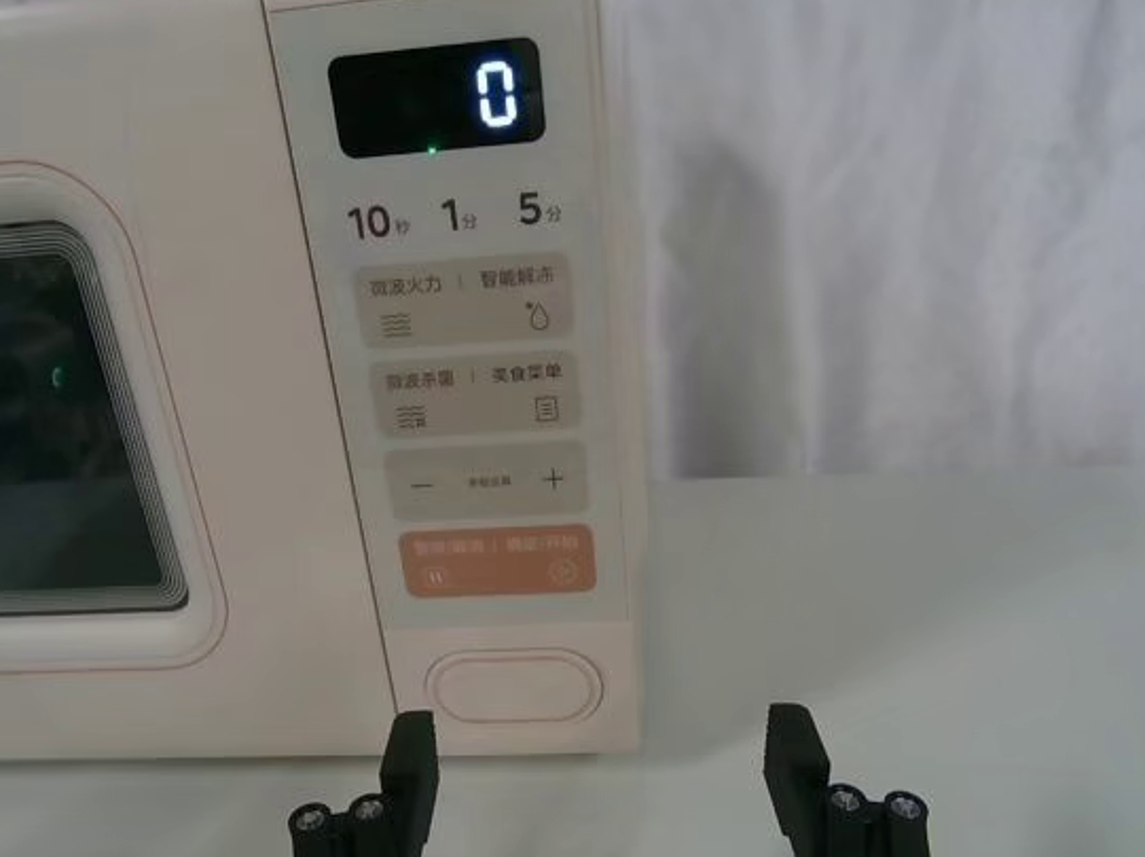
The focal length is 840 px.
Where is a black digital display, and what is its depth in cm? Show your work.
Position in the image: (432, 96)
Edges: (336, 109), (540, 88)
Apparent span = sqrt((540 - 336)^2 + (109 - 88)^2) = 205 px
Real span ≈ 5.1 cm
Distance from the camera = focal length * real span / apparent span = 840 * 5.1 / 205 = 20.9 cm
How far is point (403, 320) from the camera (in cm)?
22.7
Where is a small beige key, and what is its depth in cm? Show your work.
Position in the image: (473, 307)
Edges: (359, 308), (570, 294)
Apparent span = sqrt((570 - 359)^2 + (308 - 294)^2) = 211 px
Real span ≈ 5.7 cm
Distance from the camera = focal length * real span / apparent span = 840 * 5.7 / 211 = 22.7 cm
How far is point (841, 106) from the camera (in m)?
0.50
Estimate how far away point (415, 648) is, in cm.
26.7
